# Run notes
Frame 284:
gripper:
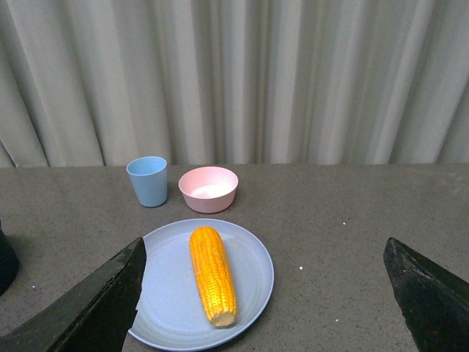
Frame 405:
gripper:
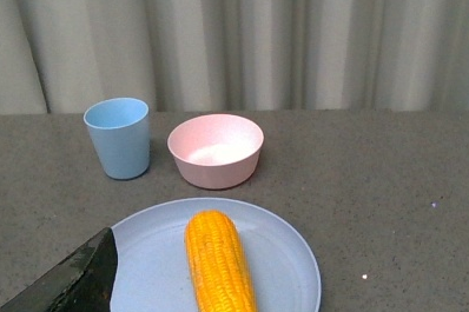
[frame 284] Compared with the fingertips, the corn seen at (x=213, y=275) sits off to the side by 0.036 m left.
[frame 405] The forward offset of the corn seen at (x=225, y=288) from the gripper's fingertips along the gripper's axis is 0.187 m.
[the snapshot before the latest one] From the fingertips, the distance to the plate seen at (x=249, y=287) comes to 0.330 m.
